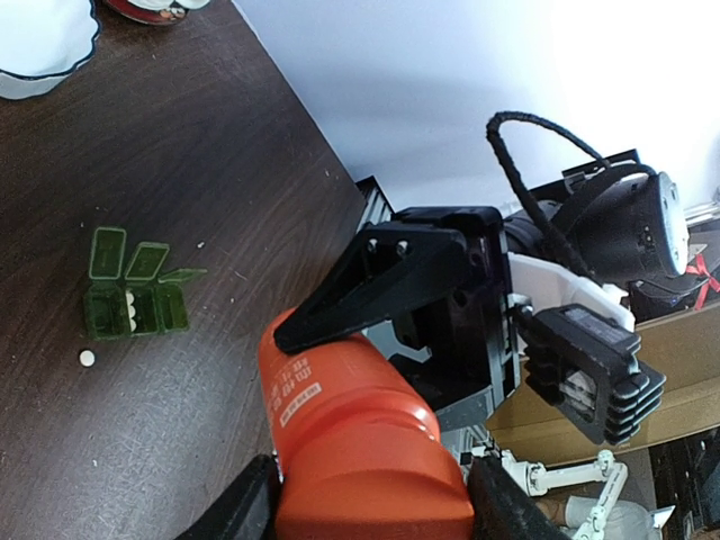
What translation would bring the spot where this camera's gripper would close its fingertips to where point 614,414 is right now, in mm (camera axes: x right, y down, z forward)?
(75, -12, 3)

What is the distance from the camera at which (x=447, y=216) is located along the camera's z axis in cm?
16.4

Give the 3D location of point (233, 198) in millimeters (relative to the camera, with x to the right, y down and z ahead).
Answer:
(-154, -94, 404)

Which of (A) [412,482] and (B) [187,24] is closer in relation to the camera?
(A) [412,482]

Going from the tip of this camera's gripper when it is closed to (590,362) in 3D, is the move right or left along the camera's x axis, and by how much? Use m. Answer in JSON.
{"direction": "right", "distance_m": 0.069}

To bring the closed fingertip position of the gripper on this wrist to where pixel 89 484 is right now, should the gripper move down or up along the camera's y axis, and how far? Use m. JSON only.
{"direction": "down", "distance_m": 0.090}

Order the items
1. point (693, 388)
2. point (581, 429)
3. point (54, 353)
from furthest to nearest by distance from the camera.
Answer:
point (693, 388)
point (54, 353)
point (581, 429)

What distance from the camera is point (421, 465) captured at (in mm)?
80

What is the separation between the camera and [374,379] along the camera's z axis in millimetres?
113

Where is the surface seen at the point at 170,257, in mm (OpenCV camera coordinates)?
(-181, -22, 313)

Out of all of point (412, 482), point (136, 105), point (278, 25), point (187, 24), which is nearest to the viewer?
point (412, 482)

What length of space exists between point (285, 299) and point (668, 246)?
15.08 inches

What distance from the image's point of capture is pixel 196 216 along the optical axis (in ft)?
1.15

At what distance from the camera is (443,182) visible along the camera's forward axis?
69.6cm

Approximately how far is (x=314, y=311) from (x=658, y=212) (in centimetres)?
17.0

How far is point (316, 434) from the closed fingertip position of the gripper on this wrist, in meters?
0.02

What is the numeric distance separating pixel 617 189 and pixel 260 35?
2.057 ft

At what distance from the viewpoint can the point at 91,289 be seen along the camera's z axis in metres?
0.22

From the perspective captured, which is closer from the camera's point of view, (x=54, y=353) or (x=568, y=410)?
(x=568, y=410)

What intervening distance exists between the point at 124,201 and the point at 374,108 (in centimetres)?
47.5

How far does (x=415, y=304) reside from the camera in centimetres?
14.4

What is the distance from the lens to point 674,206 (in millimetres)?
162

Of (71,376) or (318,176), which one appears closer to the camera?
(71,376)

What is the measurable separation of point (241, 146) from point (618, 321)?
44.5cm

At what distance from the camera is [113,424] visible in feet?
0.73

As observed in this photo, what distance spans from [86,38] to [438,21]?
0.50 metres

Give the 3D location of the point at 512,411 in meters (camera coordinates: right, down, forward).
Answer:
(1.097, 1.000, 2.661)
